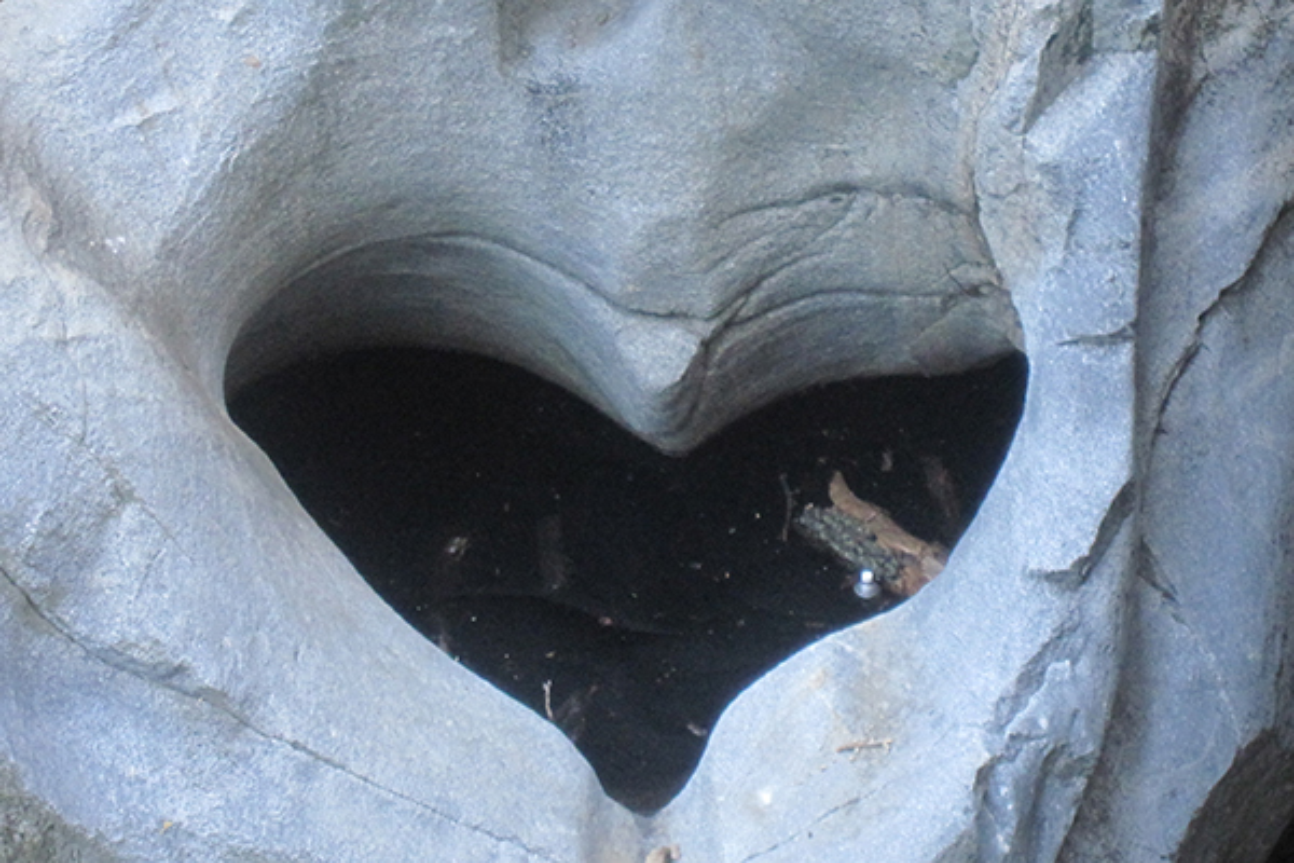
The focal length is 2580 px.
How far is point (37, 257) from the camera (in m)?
1.616
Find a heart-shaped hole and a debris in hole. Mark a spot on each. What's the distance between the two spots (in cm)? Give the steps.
Heart-shaped hole: at (617, 531), depth ≈ 201.6 cm
Debris in hole: at (870, 544), depth ≈ 198.8 cm
Gap across the image ≈ 19.5 cm
Depth gap = 201.6 − 198.8 = 2.8 cm
Straight-line distance = √(gap across the image² + depth gap²) = √(19.5² + 2.8²) = 19.7 cm
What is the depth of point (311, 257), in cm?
182.1
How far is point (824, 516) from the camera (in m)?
2.002
